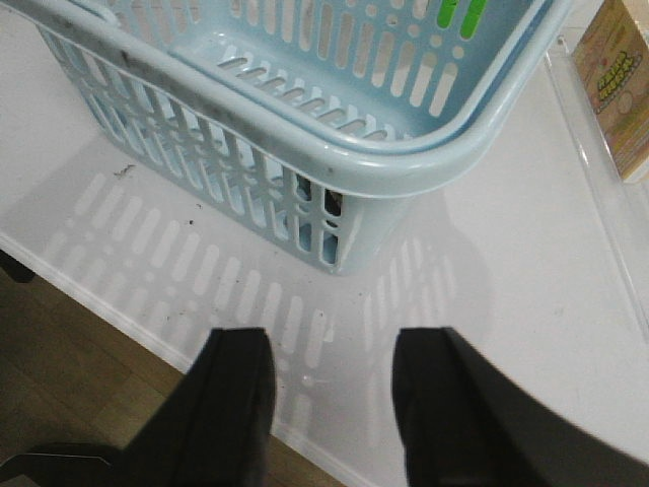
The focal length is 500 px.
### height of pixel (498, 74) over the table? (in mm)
185 millimetres

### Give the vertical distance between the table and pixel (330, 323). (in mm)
0 millimetres

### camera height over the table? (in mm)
348 millimetres

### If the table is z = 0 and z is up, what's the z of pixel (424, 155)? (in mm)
188 millimetres

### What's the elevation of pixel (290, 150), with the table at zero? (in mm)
180 millimetres

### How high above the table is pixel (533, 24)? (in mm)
184 millimetres

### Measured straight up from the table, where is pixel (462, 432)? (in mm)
265 millimetres

